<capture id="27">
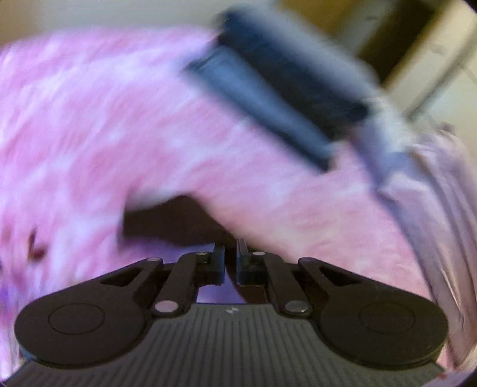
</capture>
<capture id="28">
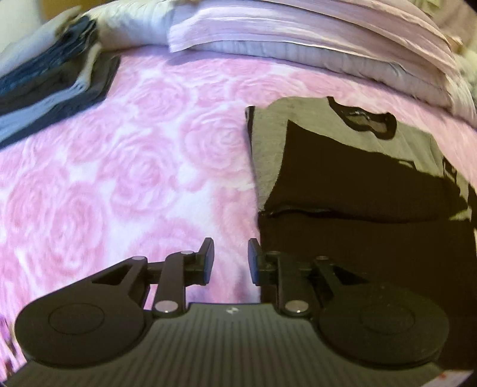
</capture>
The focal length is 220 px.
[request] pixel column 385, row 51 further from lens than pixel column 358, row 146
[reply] yes
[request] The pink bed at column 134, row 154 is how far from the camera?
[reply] In this image, the depth of the pink bed at column 134, row 154 is roughly 27.1 cm.
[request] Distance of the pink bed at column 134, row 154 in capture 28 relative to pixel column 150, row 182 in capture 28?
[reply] Going straight from pixel column 150, row 182 in capture 28 to the pink bed at column 134, row 154 in capture 28 covers 5.7 cm.
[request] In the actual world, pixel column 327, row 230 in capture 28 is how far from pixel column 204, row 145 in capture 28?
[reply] The vector from pixel column 327, row 230 in capture 28 to pixel column 204, row 145 in capture 28 has a length of 17.9 cm.
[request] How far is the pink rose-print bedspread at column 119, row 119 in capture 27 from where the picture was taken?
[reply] The pink rose-print bedspread at column 119, row 119 in capture 27 lies at roughly 25.6 cm from the camera.
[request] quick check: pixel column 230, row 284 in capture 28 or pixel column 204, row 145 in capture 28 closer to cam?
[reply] Comparing pixel column 230, row 284 in capture 28 and pixel column 204, row 145 in capture 28, the smaller distance from the camera belongs to pixel column 230, row 284 in capture 28.
